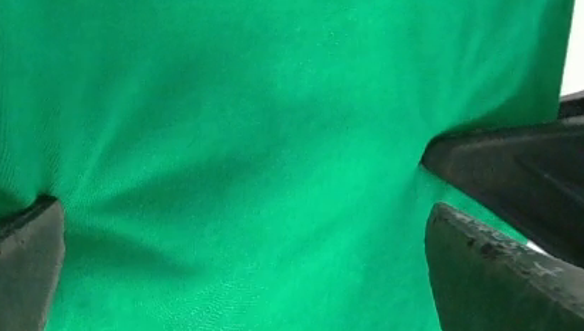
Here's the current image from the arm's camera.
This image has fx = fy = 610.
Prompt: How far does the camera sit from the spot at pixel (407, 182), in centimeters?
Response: It's roughly 25.1 centimeters from the lens.

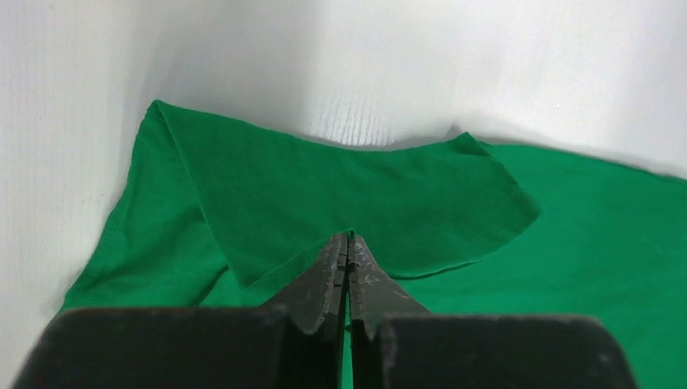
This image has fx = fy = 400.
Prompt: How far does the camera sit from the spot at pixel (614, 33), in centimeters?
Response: It's roughly 25.8 centimeters from the lens.

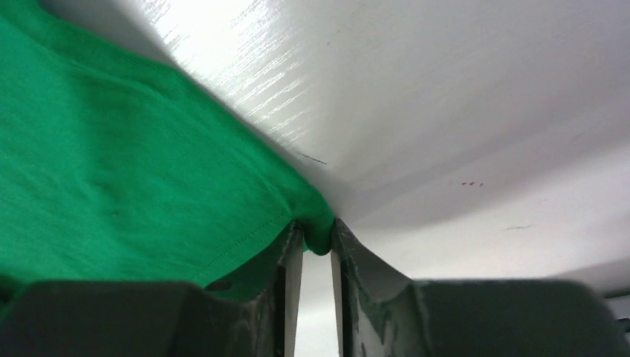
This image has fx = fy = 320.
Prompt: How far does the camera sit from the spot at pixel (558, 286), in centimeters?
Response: It's roughly 3.3 centimeters from the lens.

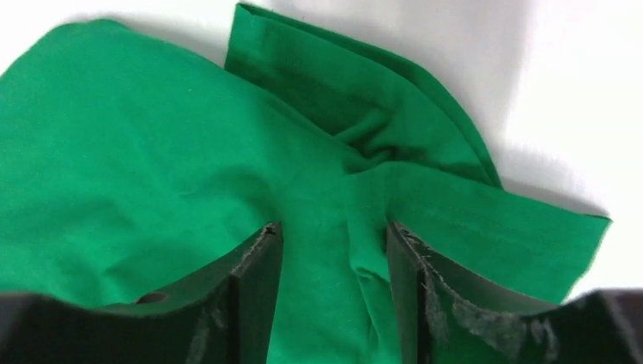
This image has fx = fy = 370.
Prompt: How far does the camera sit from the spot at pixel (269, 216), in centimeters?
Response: It's roughly 17.2 centimeters from the lens.

